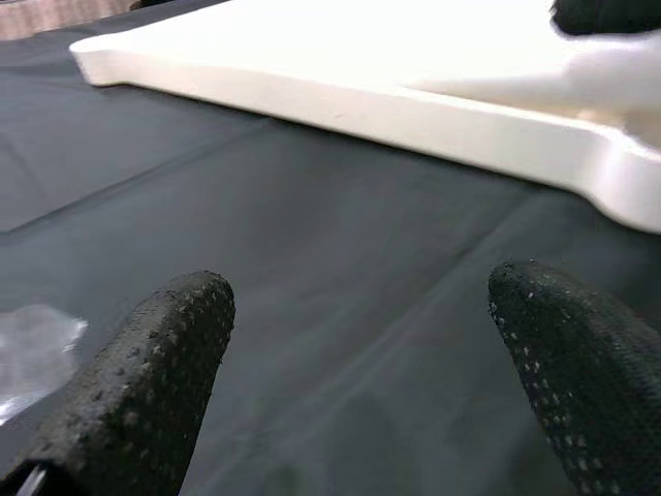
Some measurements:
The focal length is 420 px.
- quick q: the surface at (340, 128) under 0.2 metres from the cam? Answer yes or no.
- No.
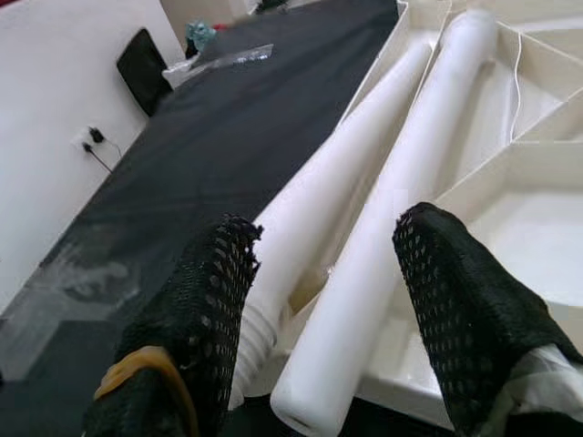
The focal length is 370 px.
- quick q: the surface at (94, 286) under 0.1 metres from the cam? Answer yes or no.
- No.
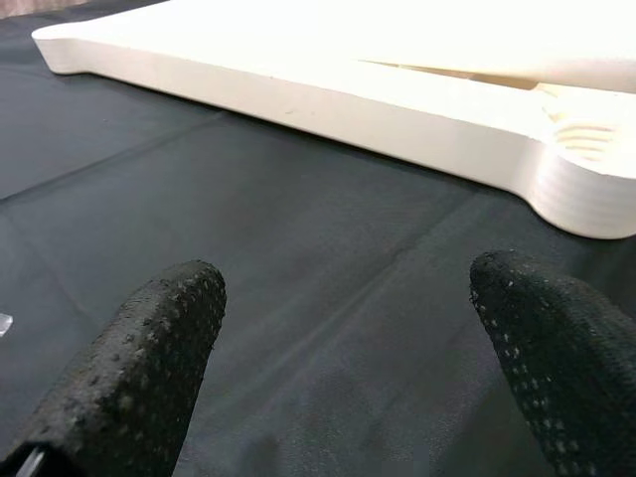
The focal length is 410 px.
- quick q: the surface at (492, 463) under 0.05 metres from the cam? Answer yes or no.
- No.
